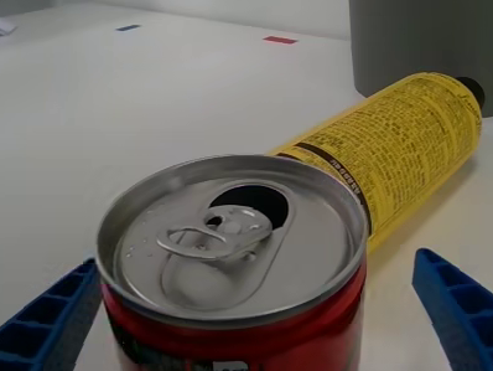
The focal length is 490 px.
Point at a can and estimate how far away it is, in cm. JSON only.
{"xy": [237, 321], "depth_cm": 7.3}
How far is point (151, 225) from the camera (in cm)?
9.8
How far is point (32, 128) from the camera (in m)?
0.400
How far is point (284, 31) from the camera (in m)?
0.655
